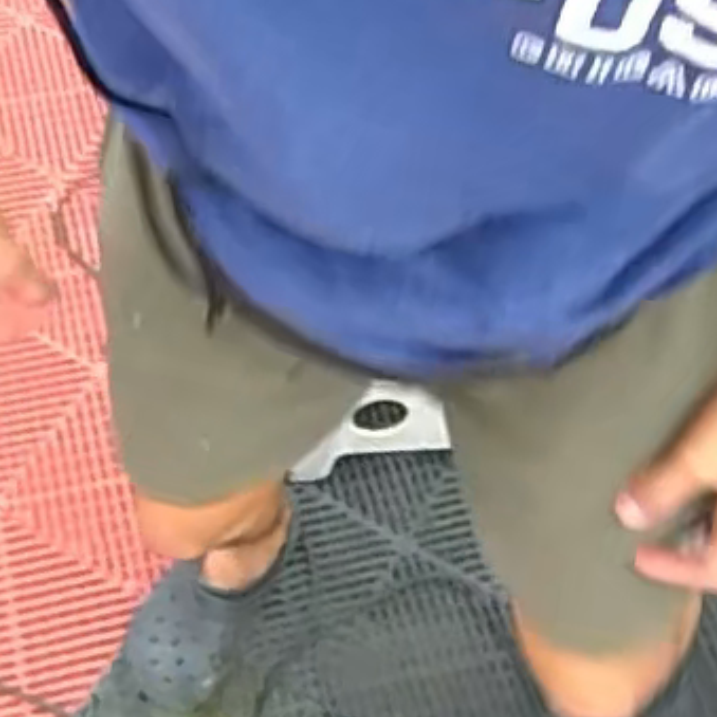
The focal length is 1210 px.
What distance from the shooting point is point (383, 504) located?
4.283ft

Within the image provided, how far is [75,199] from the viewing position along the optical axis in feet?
4.665

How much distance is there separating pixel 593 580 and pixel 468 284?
244 millimetres

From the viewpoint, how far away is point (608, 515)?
2.091 ft

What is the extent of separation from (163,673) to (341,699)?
0.586ft

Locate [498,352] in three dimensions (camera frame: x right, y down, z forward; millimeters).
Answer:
(60, -3, 536)

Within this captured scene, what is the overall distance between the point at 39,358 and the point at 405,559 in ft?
1.511

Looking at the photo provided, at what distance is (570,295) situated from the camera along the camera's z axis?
0.516 metres

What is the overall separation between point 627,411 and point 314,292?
0.165 m

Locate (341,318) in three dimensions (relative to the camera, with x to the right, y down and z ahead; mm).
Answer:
(-8, -18, 554)

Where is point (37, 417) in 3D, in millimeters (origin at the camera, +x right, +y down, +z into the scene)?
(-351, 65, 1298)

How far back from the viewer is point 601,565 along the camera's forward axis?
67.6cm

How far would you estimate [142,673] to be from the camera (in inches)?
46.10

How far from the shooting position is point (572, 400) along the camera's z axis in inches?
24.11

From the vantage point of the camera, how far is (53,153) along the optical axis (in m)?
1.419

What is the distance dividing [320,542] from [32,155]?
0.568m

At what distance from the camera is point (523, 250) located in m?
0.504
